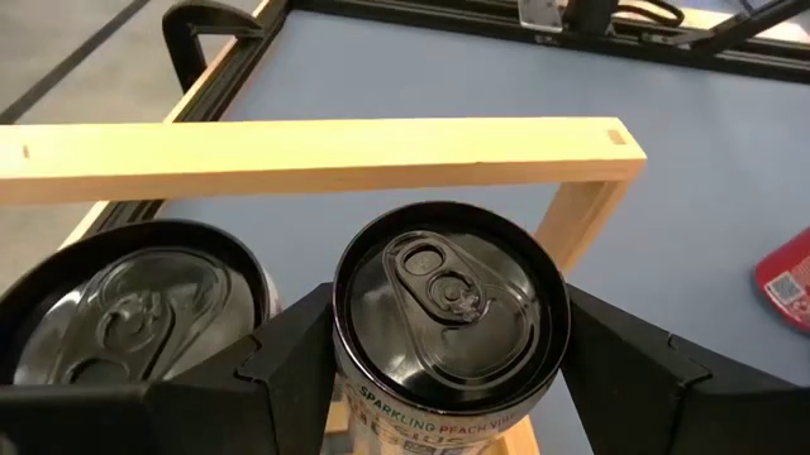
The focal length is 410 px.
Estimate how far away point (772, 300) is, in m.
0.287
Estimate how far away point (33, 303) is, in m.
0.089
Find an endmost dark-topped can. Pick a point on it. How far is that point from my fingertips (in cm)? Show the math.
Where the fingertips would meet: at (446, 302), depth ≈ 11.0 cm
Endmost dark-topped can: at (453, 310), depth ≈ 9.1 cm
Ahead = object depth - fingertip depth = 9.1 - 11.0 = -1.9 cm
Right of the fingertips ≈ 0.0 cm
Down from the fingertips ≈ -0.2 cm
Straight-line distance = √(ahead² + right² + down²) = √((-1.9)² + 0.0² + (-0.2)²) = 1.9 cm
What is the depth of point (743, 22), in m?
0.463
